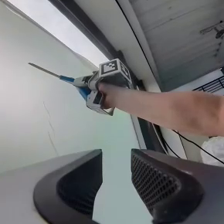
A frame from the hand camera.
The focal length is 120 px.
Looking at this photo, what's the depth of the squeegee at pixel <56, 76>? 431 mm.
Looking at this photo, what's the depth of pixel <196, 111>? 227 mm.
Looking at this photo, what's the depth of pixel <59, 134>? 371 mm.
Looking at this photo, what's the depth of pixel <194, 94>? 233 mm.
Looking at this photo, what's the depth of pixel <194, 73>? 2689 mm.
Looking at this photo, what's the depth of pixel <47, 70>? 399 mm.
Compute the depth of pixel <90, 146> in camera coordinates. 484 mm.
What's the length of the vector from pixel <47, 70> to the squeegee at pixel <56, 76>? 44 mm.
